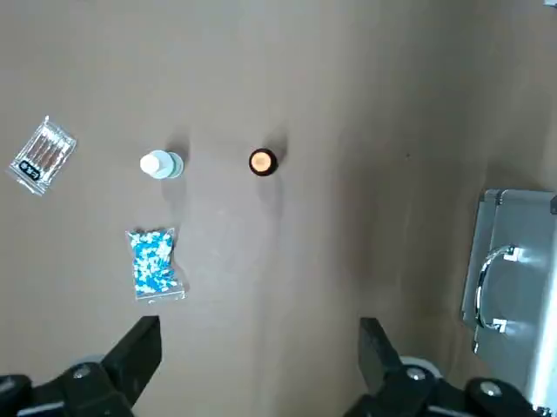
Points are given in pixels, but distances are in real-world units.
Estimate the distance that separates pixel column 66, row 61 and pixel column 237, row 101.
The distance is about 31.1 cm.
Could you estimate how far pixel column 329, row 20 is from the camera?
It's 57.2 cm away.
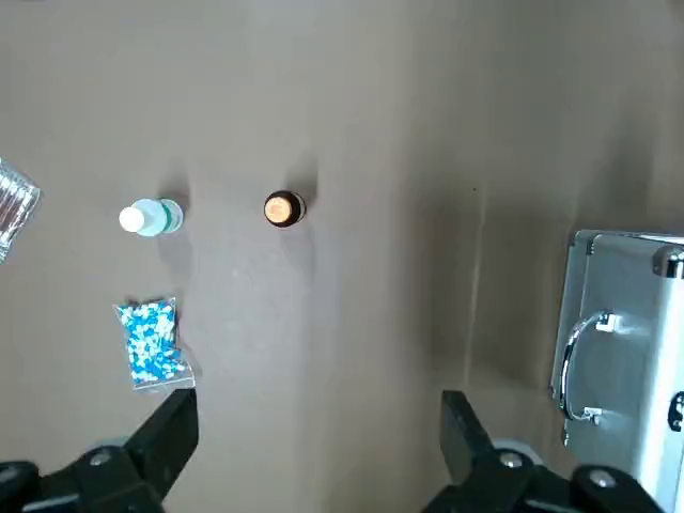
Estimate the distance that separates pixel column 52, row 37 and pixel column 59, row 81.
The distance is about 5.4 cm.
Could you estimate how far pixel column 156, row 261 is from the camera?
It's 58.2 cm away.
